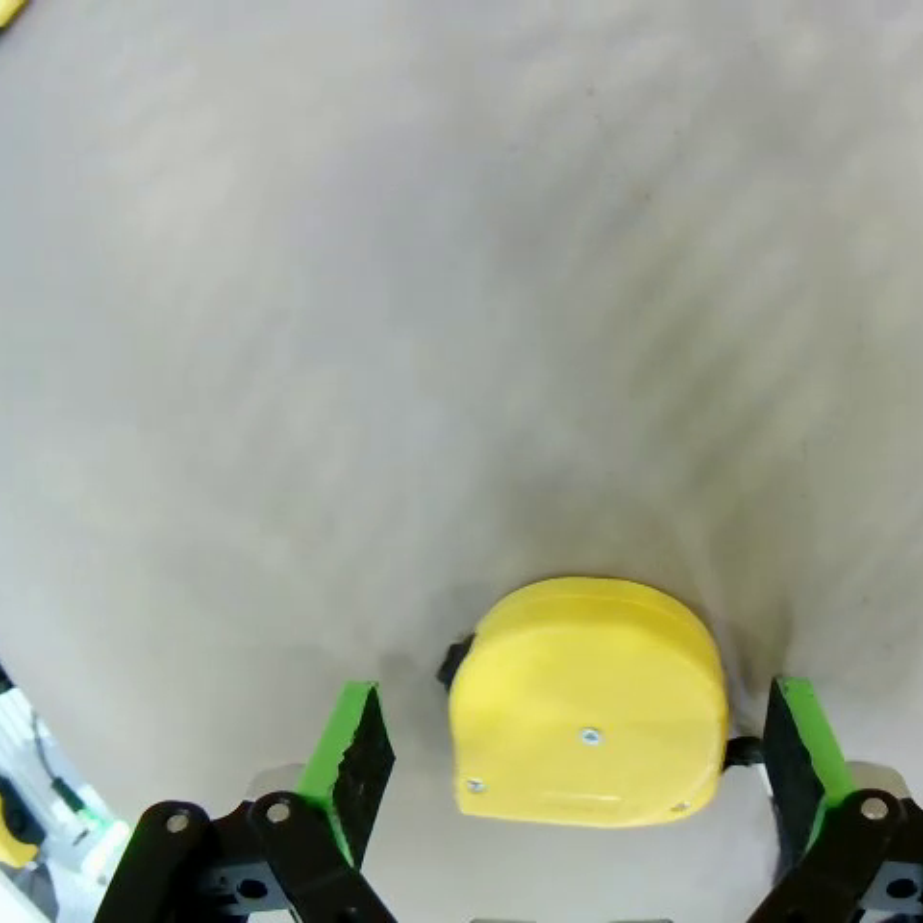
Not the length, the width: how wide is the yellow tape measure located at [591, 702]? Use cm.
Edge to edge, the yellow tape measure located at [591, 702] spans 5.5 centimetres.

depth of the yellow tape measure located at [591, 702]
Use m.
The camera is separated from the yellow tape measure located at [591, 702] by 0.130 metres.

